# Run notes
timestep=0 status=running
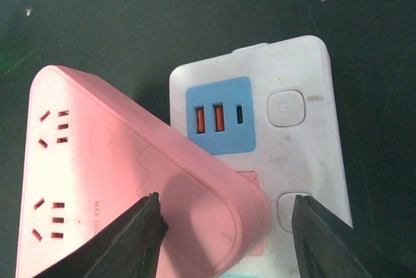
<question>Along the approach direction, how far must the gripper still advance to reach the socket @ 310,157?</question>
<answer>roughly 1.8 cm</answer>
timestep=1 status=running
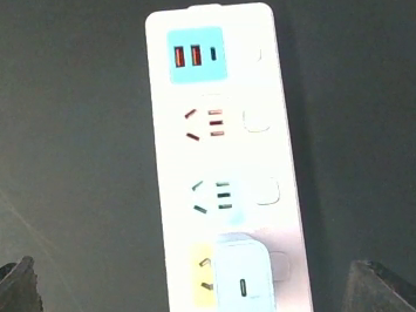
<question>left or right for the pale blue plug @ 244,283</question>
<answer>right</answer>
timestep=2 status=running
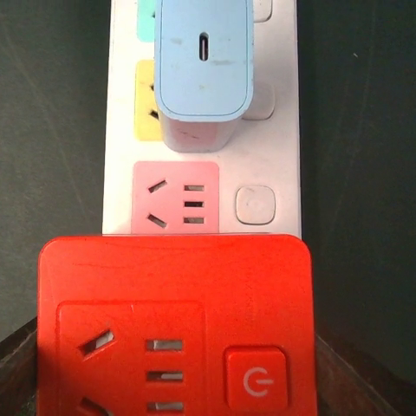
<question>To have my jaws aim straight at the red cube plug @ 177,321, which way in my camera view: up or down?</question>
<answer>up</answer>
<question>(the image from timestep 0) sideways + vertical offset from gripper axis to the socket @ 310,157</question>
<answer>3.2 cm right, 1.0 cm up</answer>
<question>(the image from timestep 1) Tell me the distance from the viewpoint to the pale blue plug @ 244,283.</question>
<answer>roughly 20.9 cm</answer>
